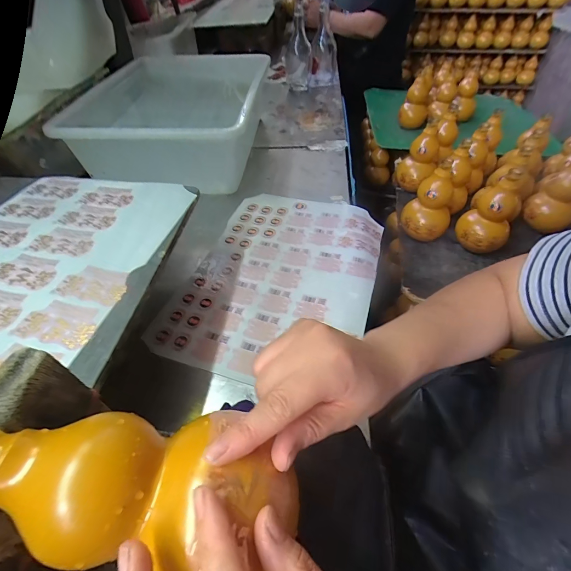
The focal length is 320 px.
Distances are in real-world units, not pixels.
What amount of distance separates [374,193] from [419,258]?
1.896ft

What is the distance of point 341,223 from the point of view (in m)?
0.580

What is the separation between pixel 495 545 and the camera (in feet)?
0.613

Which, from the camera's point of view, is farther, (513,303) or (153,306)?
(153,306)

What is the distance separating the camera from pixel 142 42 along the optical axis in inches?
45.45

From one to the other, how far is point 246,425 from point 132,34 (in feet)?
4.822

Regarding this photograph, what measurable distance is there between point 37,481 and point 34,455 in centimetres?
1.3

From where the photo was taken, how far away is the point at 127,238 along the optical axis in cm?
38.9

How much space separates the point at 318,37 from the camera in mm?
989

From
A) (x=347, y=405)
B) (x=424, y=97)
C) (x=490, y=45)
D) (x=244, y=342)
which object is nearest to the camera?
(x=347, y=405)

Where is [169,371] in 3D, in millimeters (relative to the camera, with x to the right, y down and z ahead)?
(-145, 108, 406)

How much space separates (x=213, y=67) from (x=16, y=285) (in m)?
0.837

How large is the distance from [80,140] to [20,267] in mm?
326

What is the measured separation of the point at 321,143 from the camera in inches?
30.48

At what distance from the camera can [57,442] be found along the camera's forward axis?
0.557 ft

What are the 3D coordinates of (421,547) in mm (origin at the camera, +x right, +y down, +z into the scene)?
(120, 231, 285)

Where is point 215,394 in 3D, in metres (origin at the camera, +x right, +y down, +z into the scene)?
(-0.083, 0.130, 0.386)

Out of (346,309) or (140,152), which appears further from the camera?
(140,152)

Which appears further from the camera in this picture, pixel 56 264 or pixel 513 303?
pixel 56 264

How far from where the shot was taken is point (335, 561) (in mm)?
204

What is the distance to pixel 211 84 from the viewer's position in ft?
2.976

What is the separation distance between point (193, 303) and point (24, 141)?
424mm

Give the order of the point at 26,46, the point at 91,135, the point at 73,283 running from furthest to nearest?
the point at 26,46 > the point at 91,135 > the point at 73,283
